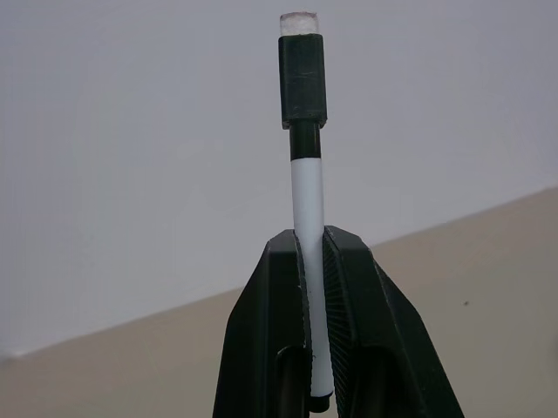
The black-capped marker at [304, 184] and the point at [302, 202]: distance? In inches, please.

0.2 in.

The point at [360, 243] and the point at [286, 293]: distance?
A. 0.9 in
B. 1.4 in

A

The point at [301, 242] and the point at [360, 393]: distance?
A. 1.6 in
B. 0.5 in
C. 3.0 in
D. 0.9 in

A

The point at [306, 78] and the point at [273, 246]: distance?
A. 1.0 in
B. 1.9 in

B

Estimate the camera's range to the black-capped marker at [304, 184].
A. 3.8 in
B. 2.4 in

A

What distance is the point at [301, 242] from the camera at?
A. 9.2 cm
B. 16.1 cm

A

